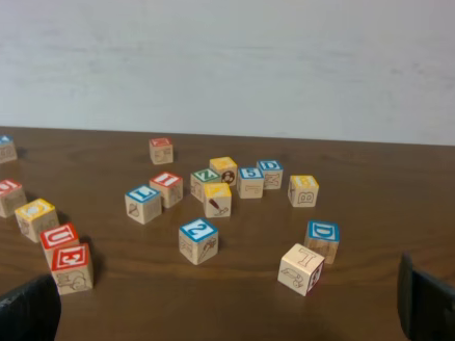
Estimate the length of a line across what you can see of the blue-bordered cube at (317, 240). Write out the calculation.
Actual size ≈ 3.2 cm
Edge pixels: (306, 238), (337, 244)
Size in the image = sqrt((337 - 306)^2 + (244 - 238)^2) = 32 px
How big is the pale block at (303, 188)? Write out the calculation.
Actual size ≈ 3.9 cm
Edge pixels: (303, 176), (303, 206)
Size in the image = 206 - 176 = 30 px
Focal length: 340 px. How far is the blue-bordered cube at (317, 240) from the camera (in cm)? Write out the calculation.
Distance = focal length * actual size / size in the image = 340 * 3.2 / 32 = 34.0 cm
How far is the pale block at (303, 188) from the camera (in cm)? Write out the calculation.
Distance = focal length * actual size / size in the image = 340 * 3.9 / 30 = 44.2 cm
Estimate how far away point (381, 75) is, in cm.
56.8
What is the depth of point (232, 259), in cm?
34.8
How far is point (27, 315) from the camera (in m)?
0.077
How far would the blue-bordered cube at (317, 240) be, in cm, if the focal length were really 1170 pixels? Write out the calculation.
Distance = focal length * actual size / size in the image = 1170 * 3.2 / 32 = 117.0 cm
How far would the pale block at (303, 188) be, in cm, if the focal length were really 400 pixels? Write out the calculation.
Distance = focal length * actual size / size in the image = 400 * 3.9 / 30 = 52.0 cm
